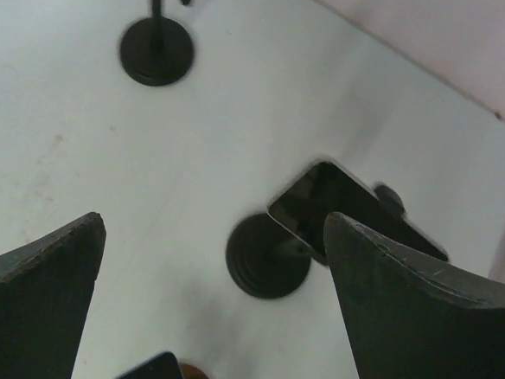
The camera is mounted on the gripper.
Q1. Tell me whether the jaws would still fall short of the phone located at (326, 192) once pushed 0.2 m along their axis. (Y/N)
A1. N

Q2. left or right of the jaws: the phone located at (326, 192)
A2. right

